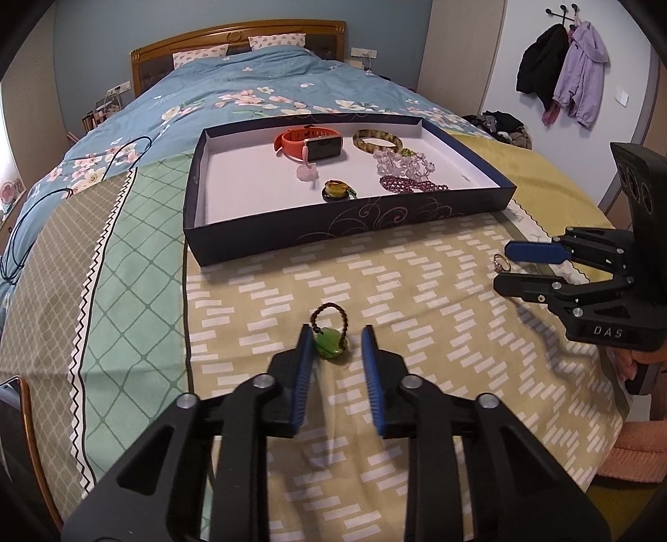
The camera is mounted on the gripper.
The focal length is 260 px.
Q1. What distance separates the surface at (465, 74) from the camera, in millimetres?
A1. 1476 millimetres

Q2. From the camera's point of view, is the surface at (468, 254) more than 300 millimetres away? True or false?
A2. false

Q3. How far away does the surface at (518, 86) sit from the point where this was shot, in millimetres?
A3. 1038 millimetres

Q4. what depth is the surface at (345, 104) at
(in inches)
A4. 29.6 inches

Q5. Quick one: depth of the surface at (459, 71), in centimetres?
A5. 152.7 centimetres

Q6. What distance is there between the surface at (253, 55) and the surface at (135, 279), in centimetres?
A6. 194.3 centimetres

